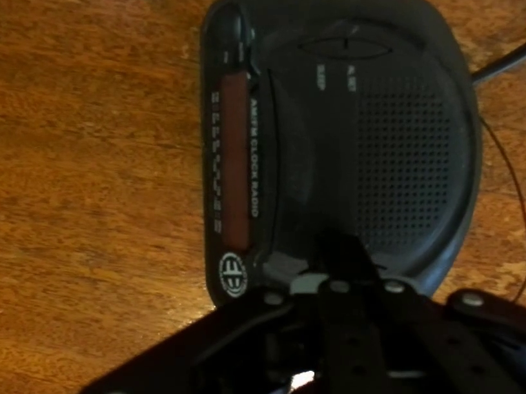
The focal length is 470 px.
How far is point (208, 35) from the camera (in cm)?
19.1
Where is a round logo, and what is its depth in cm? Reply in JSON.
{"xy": [231, 266], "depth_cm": 19.6}
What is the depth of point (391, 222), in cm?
17.6
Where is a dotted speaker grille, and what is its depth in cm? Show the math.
Pixel: (403, 136)
Edges: (402, 248), (405, 78)
Span in the image = √((405 - 402)² + (248 - 78)²) = 170 px
True span ≈ 6.2 cm
Distance from the camera = focal length × true span / span in the image = 470 × 6.2 / 170 = 17.1 cm
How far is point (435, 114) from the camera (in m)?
0.170
